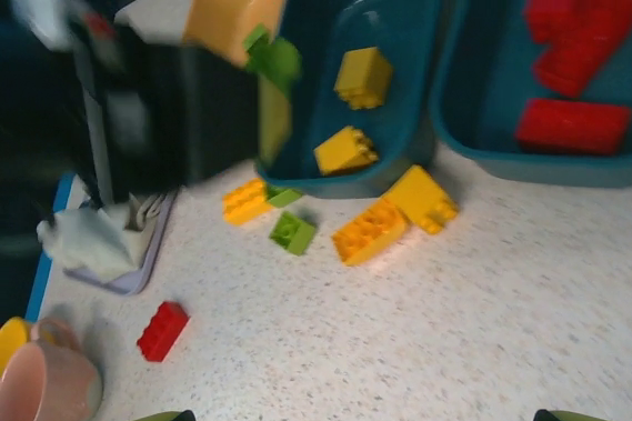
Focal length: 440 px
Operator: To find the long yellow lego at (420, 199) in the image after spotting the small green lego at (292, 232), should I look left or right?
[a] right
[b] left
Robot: a
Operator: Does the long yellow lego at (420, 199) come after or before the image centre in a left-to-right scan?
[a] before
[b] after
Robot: b
